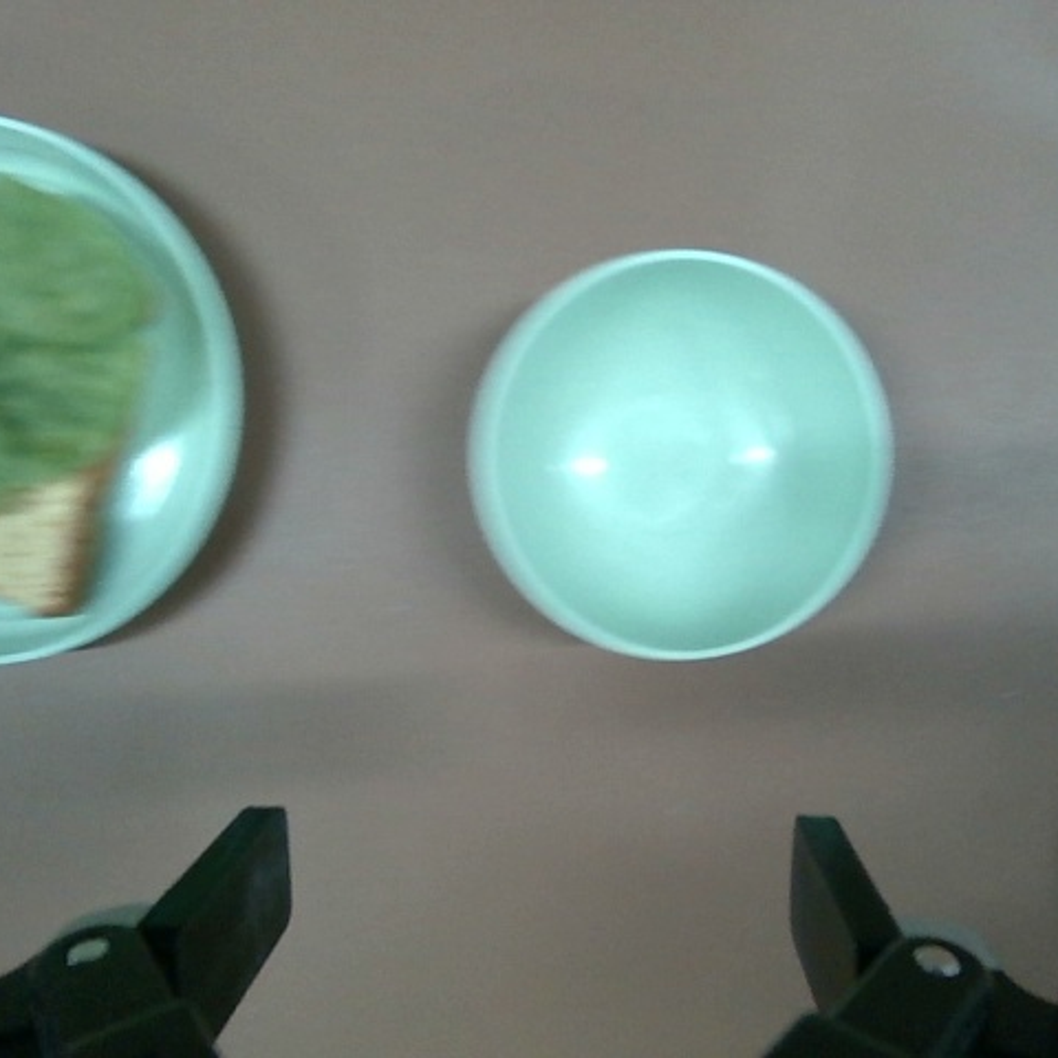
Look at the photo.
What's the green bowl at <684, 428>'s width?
Approx. 0.139m

